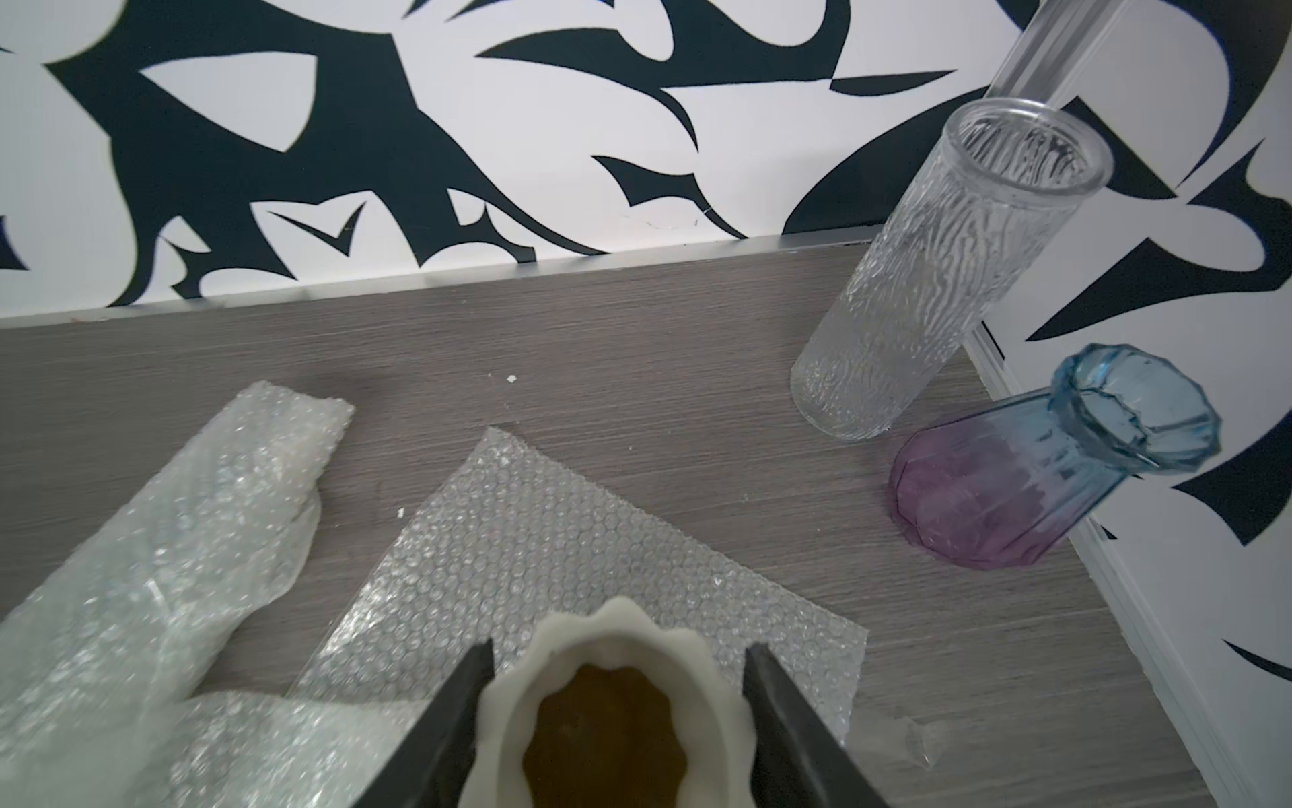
The real-world width of the vase at 1016,163 is close to 67 millimeters.
Relative to the camera, the vase at 1016,163 sits at a depth of 214 millimeters.
The real-world distance between the bubble wrap at 114,637 and the vase at 1016,163 is approximately 493 millimeters.
